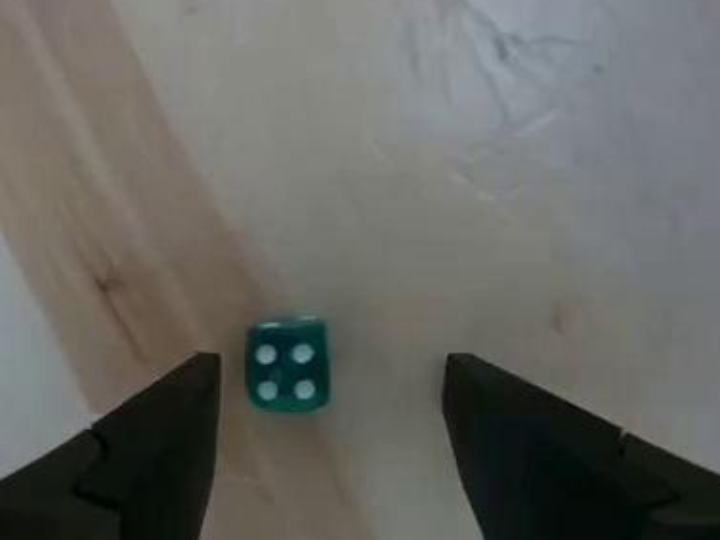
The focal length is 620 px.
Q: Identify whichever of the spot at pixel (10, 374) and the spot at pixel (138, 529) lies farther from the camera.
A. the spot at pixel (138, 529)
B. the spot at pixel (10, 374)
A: B. the spot at pixel (10, 374)
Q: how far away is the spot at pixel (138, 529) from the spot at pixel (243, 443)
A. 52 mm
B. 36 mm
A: A. 52 mm
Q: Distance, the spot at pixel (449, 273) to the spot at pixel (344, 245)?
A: 19 mm
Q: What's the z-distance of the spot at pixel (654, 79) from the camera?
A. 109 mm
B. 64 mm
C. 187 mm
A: A. 109 mm
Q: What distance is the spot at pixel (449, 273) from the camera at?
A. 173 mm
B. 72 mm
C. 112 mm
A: C. 112 mm
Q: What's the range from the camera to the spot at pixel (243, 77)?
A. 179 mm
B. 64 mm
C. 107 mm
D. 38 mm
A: C. 107 mm
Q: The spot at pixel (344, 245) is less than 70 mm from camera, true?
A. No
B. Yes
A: A. No
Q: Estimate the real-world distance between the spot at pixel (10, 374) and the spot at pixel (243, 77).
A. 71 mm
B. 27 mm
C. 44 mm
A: A. 71 mm
